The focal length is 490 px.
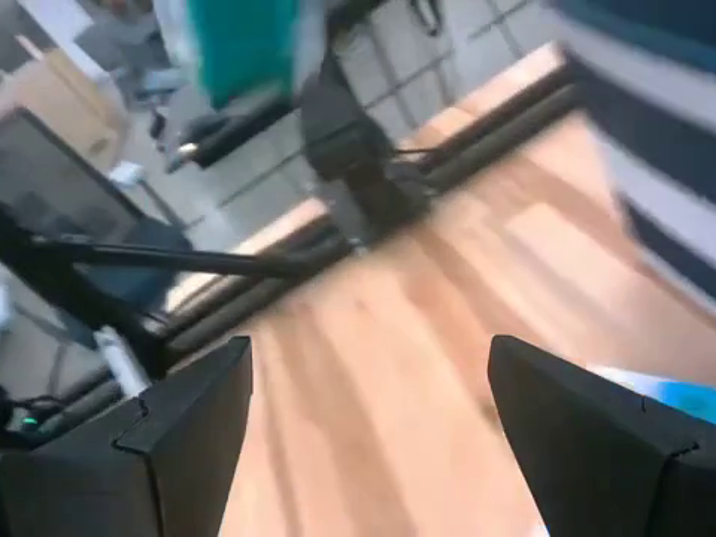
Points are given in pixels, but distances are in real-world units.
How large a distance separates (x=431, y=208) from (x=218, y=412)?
554 mm

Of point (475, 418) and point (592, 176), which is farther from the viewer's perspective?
point (592, 176)

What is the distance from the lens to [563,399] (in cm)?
8.0

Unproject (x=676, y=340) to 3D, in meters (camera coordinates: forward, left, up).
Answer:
(0.378, -0.238, -0.054)

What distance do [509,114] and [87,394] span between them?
688mm

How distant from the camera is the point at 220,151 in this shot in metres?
1.008

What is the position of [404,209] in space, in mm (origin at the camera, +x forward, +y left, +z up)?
(607, -57, 73)

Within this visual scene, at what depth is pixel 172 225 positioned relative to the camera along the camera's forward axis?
1.735 m

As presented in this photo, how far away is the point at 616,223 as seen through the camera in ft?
1.560

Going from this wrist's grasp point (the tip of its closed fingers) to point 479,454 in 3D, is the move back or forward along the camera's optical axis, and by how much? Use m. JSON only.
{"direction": "forward", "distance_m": 0.273}

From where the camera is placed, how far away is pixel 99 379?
66.5 centimetres

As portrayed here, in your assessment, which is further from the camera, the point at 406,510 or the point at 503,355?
the point at 406,510

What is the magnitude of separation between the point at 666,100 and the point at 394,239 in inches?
15.70

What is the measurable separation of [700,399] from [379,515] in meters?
0.236

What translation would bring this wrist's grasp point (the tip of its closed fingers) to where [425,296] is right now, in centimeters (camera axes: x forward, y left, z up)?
(41.1, -6.8, -1.0)

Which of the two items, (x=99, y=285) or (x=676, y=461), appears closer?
(x=676, y=461)

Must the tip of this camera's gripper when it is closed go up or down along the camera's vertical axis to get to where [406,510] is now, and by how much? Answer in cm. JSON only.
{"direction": "down", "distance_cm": 16.8}

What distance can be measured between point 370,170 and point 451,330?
222 millimetres

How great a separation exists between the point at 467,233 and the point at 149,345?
42.0 cm

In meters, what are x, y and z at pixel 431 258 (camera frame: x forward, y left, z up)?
(0.553, -0.082, 0.011)

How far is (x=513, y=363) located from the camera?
0.096 meters

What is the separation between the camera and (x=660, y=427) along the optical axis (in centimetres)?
6.7

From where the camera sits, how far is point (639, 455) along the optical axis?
65 millimetres

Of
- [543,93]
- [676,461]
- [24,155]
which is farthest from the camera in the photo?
[24,155]

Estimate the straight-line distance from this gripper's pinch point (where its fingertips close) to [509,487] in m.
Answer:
0.304

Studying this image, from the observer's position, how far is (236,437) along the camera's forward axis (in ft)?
0.301

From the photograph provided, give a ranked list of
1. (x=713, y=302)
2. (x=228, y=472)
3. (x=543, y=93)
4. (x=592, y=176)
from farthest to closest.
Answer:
(x=543, y=93)
(x=592, y=176)
(x=713, y=302)
(x=228, y=472)
